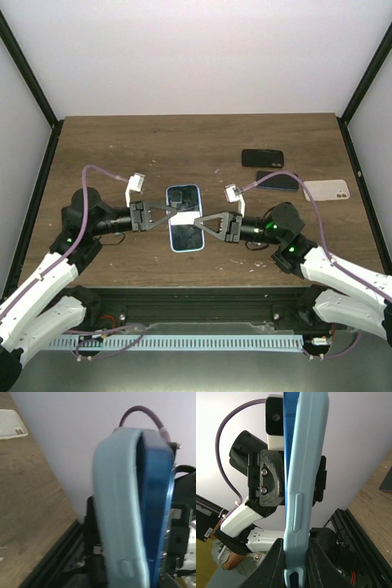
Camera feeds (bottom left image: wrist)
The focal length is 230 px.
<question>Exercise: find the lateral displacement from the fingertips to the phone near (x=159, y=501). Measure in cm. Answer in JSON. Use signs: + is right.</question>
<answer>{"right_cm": 1.1}</answer>
